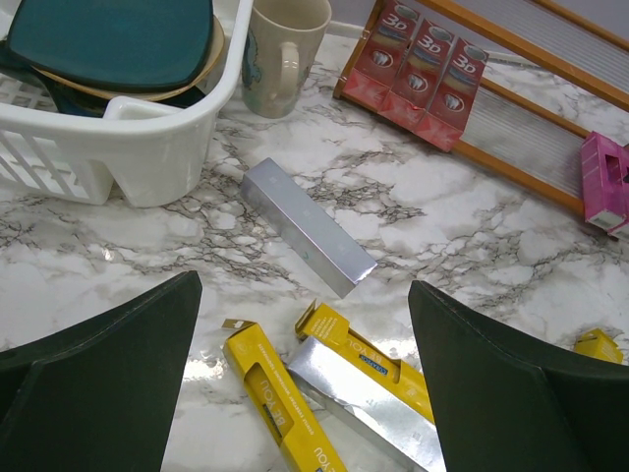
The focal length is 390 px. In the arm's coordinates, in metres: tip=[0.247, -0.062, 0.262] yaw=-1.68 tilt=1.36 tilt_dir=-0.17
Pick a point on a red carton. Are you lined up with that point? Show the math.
Red carton: at (442, 125)
Spot straight below the gripper: (247, 372)
Gap right in the image ≈ 0.225 m
Gap up in the image ≈ 0.310 m
Image right, in the arm's axes = (cos(yaw), sin(yaw)) = (cos(-1.68), sin(-1.68)) = (-0.109, -0.994)
Image up, in the arm's axes = (-sin(yaw), cos(yaw)) = (0.994, -0.109)
Move = gap right * image right + gap up * image up = 0.225 * (-0.109, -0.994) + 0.310 * (0.994, -0.109) = (0.284, -0.257) m
New position = tip + move = (0.247, -0.062) + (0.284, -0.257) = (0.531, -0.319) m
Distance to move = sqrt(0.284^2 + (-0.257)^2) = 0.383 m
Lined up (within 0.02 m)? 0.383 >= 0.02, so no
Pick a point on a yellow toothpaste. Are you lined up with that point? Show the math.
Yellow toothpaste: at (321, 324)
Spot straight below the gripper: (247, 372)
Gap right in the image ≈ 0.067 m
Gap up in the image ≈ 0.047 m
Image right, in the arm's axes = (cos(yaw), sin(yaw)) = (cos(-1.68), sin(-1.68)) = (-0.109, -0.994)
Image up, in the arm's axes = (-sin(yaw), cos(yaw)) = (0.994, -0.109)
Move = gap right * image right + gap up * image up = 0.067 * (-0.109, -0.994) + 0.047 * (0.994, -0.109) = (0.039, -0.072) m
New position = tip + move = (0.247, -0.062) + (0.039, -0.072) = (0.286, -0.134) m
Distance to move = sqrt(0.039^2 + (-0.072)^2) = 0.082 m
Lined up (within 0.02 m)? 0.082 >= 0.02, so no
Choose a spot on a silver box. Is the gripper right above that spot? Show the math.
Silver box: at (328, 250)
Spot straight below the gripper: (247, 372)
Gap right in the image ≈ 0.073 m
Gap up in the image ≈ 0.122 m
Image right, in the arm's axes = (cos(yaw), sin(yaw)) = (cos(-1.68), sin(-1.68)) = (-0.109, -0.994)
Image up, in the arm's axes = (-sin(yaw), cos(yaw)) = (0.994, -0.109)
Move = gap right * image right + gap up * image up = 0.073 * (-0.109, -0.994) + 0.122 * (0.994, -0.109) = (0.113, -0.086) m
New position = tip + move = (0.247, -0.062) + (0.113, -0.086) = (0.360, -0.148) m
Distance to move = sqrt(0.113^2 + (-0.086)^2) = 0.142 m
Lined up (within 0.02 m)? 0.142 >= 0.02, so no
